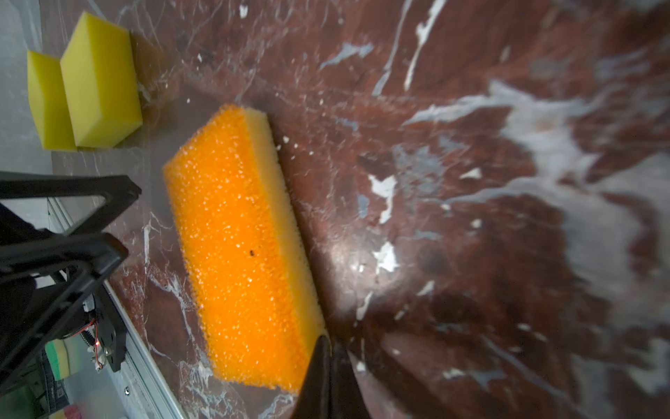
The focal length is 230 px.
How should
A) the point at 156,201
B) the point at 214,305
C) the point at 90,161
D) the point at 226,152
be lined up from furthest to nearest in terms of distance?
the point at 90,161 → the point at 156,201 → the point at 214,305 → the point at 226,152

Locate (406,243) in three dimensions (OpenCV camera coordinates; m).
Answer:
(0.028, 0.011, 0.083)

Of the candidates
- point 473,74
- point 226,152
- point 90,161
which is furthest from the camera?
point 90,161

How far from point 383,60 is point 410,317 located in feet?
0.279

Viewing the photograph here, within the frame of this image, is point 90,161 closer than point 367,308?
No

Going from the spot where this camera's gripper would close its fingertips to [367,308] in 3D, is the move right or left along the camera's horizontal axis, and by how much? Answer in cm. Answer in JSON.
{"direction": "right", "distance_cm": 1.8}

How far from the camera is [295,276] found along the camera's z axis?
0.337 ft

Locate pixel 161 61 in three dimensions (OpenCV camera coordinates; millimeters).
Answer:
(-115, -98, 165)

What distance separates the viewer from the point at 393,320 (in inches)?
3.51

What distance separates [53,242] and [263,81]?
0.354 ft

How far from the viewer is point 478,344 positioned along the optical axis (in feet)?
0.243

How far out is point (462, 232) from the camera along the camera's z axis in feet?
0.240

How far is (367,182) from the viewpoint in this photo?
0.089 metres

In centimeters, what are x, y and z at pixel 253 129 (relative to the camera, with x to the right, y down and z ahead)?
(-3.3, -3.4, 10.5)

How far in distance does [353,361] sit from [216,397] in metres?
0.134

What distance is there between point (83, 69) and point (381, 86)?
235 millimetres

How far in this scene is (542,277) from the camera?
6.4 centimetres

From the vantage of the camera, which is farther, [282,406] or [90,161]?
[90,161]

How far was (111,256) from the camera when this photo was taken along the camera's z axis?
10.7cm

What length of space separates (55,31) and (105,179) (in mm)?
360

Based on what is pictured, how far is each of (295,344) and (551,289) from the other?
88 mm

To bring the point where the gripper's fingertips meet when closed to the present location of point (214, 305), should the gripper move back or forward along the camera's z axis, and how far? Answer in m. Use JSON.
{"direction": "forward", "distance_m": 0.036}

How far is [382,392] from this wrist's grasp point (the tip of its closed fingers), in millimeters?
30

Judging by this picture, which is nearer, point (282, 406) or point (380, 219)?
point (380, 219)

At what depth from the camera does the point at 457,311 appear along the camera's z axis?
0.076 meters

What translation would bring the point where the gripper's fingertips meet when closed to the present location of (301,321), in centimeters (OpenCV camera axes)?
(-0.9, -0.7, 0.6)

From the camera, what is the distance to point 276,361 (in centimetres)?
10.5
